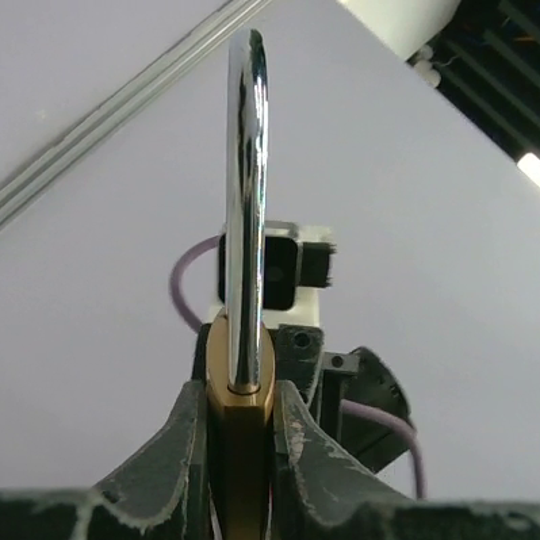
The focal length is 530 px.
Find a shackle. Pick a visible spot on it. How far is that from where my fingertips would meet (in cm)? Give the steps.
Where the fingertips would meet: at (243, 392), depth ≈ 14.9 cm
Shackle: at (244, 203), depth ≈ 10.0 cm
Forward = object depth − fingertip depth = 10.0 − 14.9 = -4.9 cm
Right of the fingertips ≈ 0.1 cm
Down from the fingertips ≈ -4.2 cm
Distance = √(forward² + right² + down²) = √((-4.9)² + 0.1² + (-4.2)²) = 6.5 cm
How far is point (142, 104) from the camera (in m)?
0.814
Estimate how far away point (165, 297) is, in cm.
76.8
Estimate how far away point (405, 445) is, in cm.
32.7
